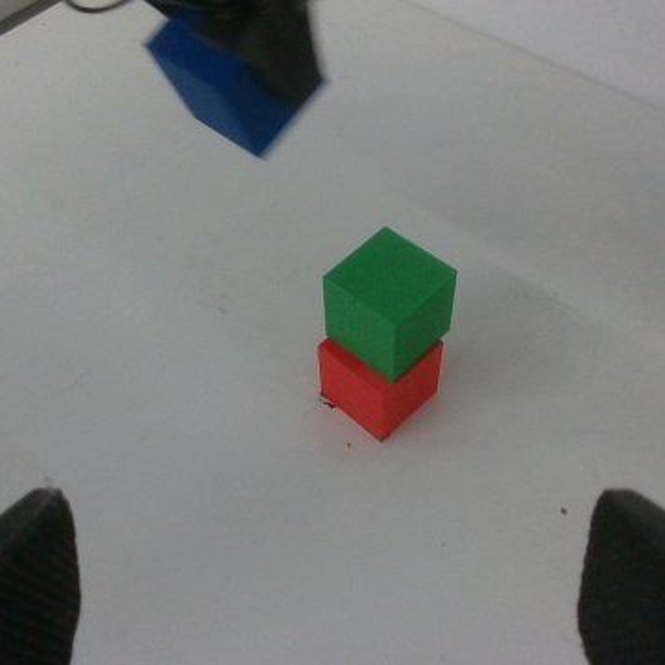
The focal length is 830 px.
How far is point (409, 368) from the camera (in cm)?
44.3
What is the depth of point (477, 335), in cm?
52.5
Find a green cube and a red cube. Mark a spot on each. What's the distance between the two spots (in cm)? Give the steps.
Green cube: at (388, 285), depth ≈ 41.3 cm
Red cube: at (377, 399), depth ≈ 45.1 cm
Difference across the image ≈ 6.0 cm
Depth difference = 45.1 − 41.3 = 3.8 cm
Straight-line distance = √(difference across the image² + depth difference²) = √(6.0² + 3.8²) = 7.1 cm
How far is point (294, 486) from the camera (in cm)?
46.8
